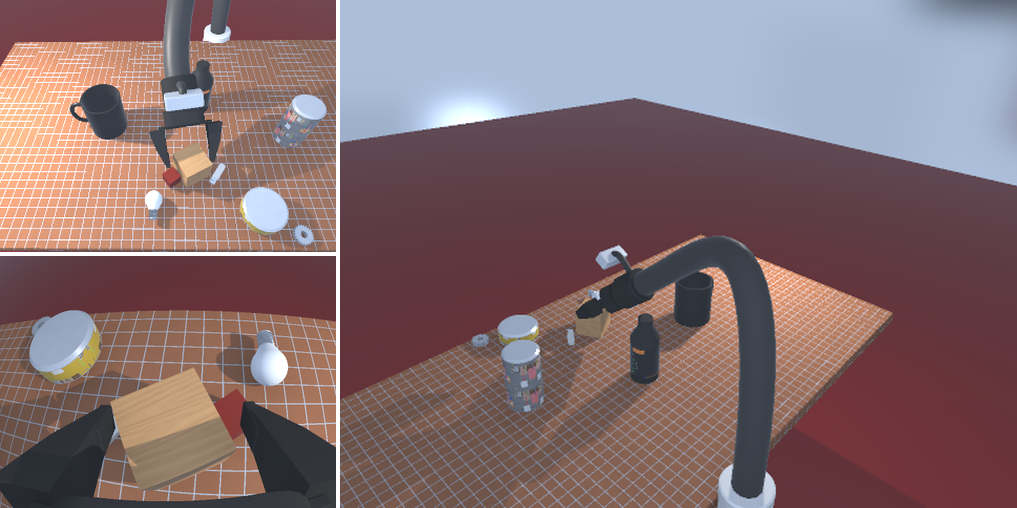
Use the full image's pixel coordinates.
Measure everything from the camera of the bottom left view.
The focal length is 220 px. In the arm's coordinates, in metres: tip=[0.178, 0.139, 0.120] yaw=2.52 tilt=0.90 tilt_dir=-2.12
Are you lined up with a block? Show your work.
Block: pixel (231, 412)
Going straight down, the gripper lands at: (183, 436)
Gap right in the image ≈ 0.039 m
Gap up in the image ≈ 0.009 m
Image right, in the arm's axes = (cos(yaw), sin(yaw)) = (cos(2.52), sin(2.52)) = (-0.813, 0.582)
Image up, in the arm's axes = (-sin(yaw), cos(yaw)) = (-0.582, -0.813)
Move = gap right × image right + gap up × image up = 0.039 × (-0.813, 0.582) + 0.009 × (-0.582, -0.813) = (-0.037, 0.015) m
New position = tip + move = (0.178, 0.139) + (-0.037, 0.015) = (0.141, 0.154) m
Distance to move = √((-0.037)² + 0.015²) = 0.040 m
Lined up (within 0.02 m)? 0.040 ≥ 0.02, so no
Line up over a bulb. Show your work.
Bulb: pixel (268, 361)
Going straight down, the gripper lands at: (183, 436)
Gap right in the image ≈ 0.076 m
Gap up in the image ≈ 0.048 m
Image right, in the arm's axes = (cos(yaw), sin(yaw)) = (cos(2.52), sin(2.52)) = (-0.813, 0.582)
Image up, in the arm's axes = (-sin(yaw), cos(yaw)) = (-0.582, -0.813)
Move = gap right × image right + gap up × image up = 0.076 × (-0.813, 0.582) + 0.048 × (-0.582, -0.813) = (-0.090, 0.005) m
New position = tip + move = (0.178, 0.139) + (-0.090, 0.005) = (0.088, 0.144) m
Distance to move = √((-0.090)² + 0.005²) = 0.090 m
Lined up already (within 0.02 m)? 0.090 ≥ 0.02, so no
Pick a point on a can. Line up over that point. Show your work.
Can: pixel (66, 347)
Going straight down, the gripper lands at: (183, 436)
Gap right in the image ≈ -0.112 m
Gap up in the image ≈ 0.081 m
Image right, in the arm's axes = (cos(yaw), sin(yaw)) = (cos(2.52), sin(2.52)) = (-0.813, 0.582)
Image up, in the arm's axes = (-sin(yaw), cos(yaw)) = (-0.582, -0.813)
Move = gap right × image right + gap up × image up = -0.112 × (-0.813, 0.582) + 0.081 × (-0.582, -0.813) = (0.044, -0.131) m
New position = tip + move = (0.178, 0.139) + (0.044, -0.131) = (0.222, 0.008) m
Distance to move = √(0.044² + (-0.131)²) = 0.138 m
Lined up already (within 0.02 m)? 0.138 ≥ 0.02, so no
